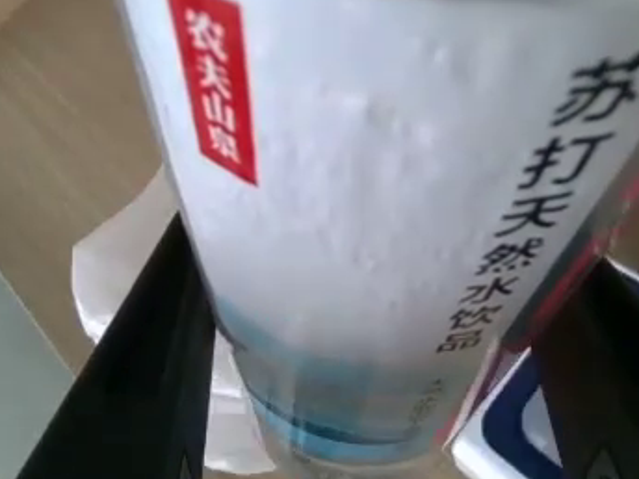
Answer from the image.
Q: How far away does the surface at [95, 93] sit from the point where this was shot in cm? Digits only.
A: 52.3
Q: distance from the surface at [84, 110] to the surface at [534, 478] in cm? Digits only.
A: 45.1
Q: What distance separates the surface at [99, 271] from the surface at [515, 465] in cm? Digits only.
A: 21.5
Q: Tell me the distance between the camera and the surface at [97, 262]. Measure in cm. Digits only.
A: 31.0
